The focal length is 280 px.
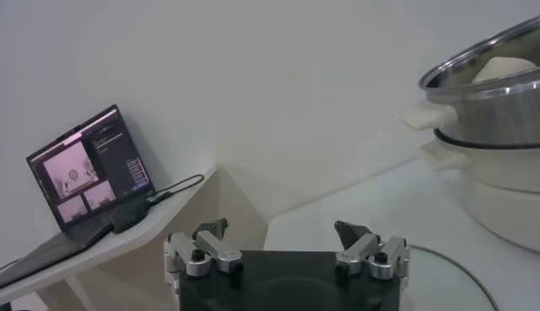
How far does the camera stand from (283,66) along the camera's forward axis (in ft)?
2.174

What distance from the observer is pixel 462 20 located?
576mm

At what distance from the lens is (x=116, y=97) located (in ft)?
2.485

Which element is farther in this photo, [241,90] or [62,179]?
[62,179]

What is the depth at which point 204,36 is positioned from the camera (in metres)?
0.675

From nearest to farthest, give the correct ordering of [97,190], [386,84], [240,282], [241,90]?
1. [240,282]
2. [386,84]
3. [241,90]
4. [97,190]

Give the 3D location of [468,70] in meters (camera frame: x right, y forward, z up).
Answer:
(0.307, 0.426, 0.134)

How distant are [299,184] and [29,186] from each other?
0.858 meters

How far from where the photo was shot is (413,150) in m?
0.663

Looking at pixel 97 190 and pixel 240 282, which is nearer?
pixel 240 282

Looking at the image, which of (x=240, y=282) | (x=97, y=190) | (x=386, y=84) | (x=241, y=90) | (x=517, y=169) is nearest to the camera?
(x=240, y=282)

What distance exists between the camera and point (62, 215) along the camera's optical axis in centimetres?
82.5

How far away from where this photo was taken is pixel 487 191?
0.345 metres

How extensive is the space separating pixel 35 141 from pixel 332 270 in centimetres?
102.4

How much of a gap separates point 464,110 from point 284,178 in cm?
48.1

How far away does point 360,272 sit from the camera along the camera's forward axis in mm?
149

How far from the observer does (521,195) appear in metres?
0.305

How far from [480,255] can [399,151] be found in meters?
0.342

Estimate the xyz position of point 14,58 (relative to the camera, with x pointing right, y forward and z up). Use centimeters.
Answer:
(-72.3, 77.6, 27.6)

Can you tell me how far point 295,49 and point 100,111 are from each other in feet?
1.857

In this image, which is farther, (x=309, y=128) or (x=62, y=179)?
(x=62, y=179)

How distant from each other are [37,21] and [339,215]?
92.8cm

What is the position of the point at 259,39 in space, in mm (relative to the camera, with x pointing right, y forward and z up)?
(-28, 655, 278)
